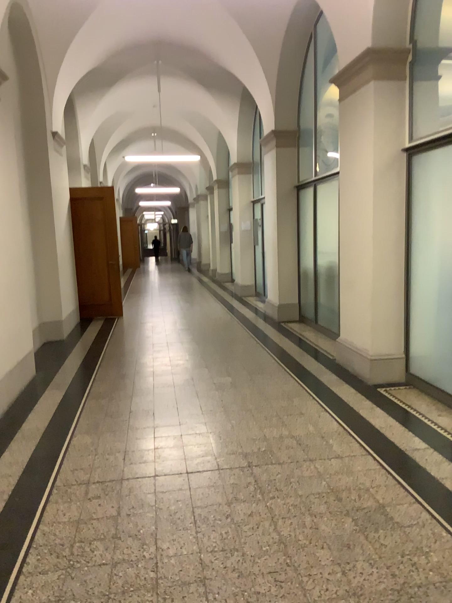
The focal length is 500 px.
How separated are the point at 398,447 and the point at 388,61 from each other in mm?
3320

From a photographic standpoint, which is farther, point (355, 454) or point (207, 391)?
point (207, 391)

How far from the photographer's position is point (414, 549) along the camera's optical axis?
2.31 metres

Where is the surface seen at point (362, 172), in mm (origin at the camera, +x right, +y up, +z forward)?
(1290, 1215, 4770)

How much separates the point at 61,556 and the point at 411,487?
6.21 ft

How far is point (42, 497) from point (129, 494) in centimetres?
50

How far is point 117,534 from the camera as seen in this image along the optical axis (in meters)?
2.50

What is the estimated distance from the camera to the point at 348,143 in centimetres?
499

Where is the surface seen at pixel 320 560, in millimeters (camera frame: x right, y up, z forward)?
(419, -1172, 2254)

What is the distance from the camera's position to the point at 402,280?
15.9 ft

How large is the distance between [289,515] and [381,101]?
12.0 ft

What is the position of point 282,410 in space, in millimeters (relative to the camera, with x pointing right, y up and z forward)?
(458, -907, 4129)

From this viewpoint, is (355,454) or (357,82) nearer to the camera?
(355,454)

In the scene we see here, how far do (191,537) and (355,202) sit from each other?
11.7 ft

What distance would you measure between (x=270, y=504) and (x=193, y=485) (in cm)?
49

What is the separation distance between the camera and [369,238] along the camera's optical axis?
4.72 m

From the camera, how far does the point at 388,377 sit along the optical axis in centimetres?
472

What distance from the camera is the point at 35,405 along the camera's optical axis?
4.39 meters

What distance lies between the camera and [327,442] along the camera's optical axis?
3477 mm

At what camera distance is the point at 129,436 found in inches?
145
